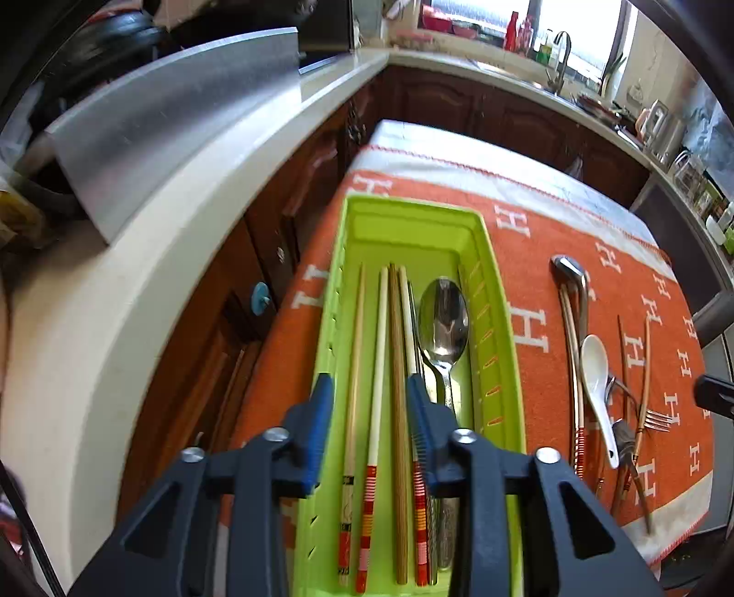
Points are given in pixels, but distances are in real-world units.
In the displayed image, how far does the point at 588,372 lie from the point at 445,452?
20.5 centimetres

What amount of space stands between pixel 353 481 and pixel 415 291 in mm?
149

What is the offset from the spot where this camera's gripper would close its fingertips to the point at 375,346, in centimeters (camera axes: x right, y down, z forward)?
(0.7, -1.0, 6.7)

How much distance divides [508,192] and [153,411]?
454 mm

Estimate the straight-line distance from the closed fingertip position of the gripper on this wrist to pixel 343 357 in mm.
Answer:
63

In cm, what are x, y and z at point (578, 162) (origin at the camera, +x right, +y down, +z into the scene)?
(78.0, -54.8, 70.2)

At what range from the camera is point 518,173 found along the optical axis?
37.3 cm

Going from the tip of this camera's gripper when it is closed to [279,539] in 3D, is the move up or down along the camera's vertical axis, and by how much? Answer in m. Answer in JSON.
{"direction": "down", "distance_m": 0.017}

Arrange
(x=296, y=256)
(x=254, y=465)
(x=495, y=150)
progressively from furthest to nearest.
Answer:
(x=495, y=150)
(x=296, y=256)
(x=254, y=465)

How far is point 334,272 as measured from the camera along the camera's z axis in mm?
174

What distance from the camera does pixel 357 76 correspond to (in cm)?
36.3

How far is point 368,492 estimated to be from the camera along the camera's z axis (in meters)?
0.14

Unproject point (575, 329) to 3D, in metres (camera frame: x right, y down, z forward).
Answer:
(0.201, 0.017, 0.215)

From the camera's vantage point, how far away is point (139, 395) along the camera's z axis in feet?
0.35

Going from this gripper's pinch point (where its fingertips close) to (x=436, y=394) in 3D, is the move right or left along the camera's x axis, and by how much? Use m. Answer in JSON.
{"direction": "right", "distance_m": 0.049}

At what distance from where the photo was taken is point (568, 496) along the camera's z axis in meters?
0.05

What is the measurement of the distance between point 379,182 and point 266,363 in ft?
0.79

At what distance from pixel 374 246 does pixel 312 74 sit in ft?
1.14

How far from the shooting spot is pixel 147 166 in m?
0.13

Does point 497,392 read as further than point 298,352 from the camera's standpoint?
No

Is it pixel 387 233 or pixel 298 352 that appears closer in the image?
pixel 298 352

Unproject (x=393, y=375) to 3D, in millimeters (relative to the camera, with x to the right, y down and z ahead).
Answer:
(19, 43, 186)

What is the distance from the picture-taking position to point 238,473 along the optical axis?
61 millimetres

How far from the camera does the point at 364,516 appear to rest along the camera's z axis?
13.6 centimetres

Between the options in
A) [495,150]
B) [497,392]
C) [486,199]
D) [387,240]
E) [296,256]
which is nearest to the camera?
[497,392]

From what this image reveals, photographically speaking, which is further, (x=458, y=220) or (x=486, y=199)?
(x=486, y=199)

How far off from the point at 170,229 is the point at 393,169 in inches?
11.18
